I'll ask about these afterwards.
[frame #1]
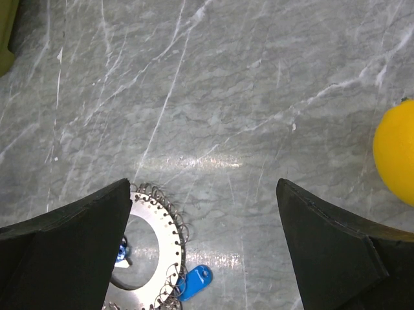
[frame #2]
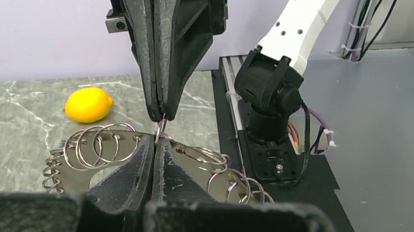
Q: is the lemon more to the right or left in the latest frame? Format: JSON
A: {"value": "left"}
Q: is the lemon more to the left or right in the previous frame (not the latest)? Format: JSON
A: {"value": "right"}
